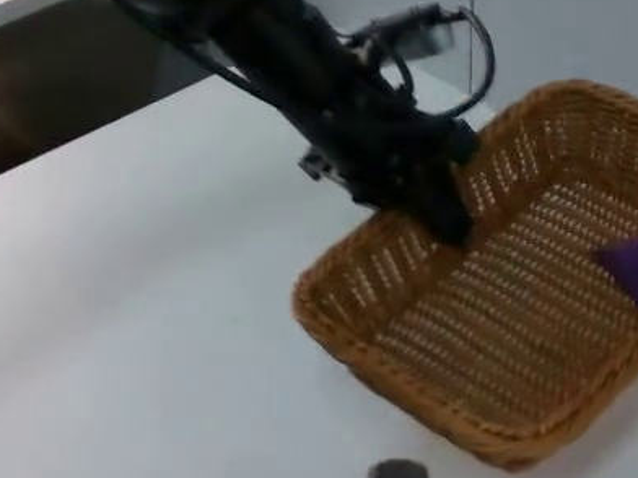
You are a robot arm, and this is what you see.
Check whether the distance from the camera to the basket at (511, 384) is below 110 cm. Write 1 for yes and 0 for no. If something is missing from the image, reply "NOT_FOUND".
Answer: 1
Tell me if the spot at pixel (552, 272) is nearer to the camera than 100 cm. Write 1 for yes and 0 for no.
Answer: 1
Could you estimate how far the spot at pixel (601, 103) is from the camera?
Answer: 76.9 cm
